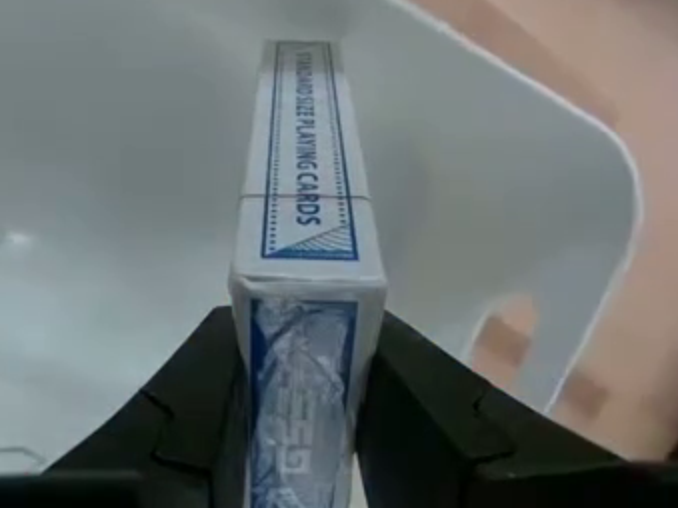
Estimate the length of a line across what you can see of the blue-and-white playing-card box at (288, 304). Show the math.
Physical span ≈ 1.8 cm
Endpoints: (233, 304), (383, 304)
Apparent span = 383 - 233 = 150 px
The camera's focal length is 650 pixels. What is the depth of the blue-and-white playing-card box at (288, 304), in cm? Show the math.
Distance = focal length * physical span / apparent span = 650 * 1.8 / 150 = 7.8 cm
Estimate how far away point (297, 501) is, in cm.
9.1
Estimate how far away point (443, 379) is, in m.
0.08
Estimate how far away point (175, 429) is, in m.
0.07
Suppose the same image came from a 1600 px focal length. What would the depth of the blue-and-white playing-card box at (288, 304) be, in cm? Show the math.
Distance = focal length * physical span / apparent span = 1600 * 1.8 / 150 = 19.2 cm
